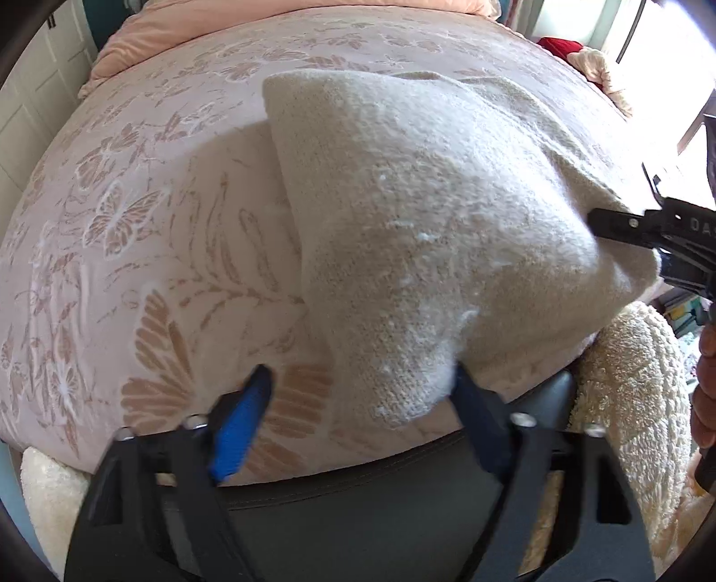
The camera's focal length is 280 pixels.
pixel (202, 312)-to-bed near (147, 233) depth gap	0.9in
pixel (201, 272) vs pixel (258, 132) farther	pixel (258, 132)
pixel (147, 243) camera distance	6.6in
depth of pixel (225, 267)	6.3in
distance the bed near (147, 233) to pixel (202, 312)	3.8in
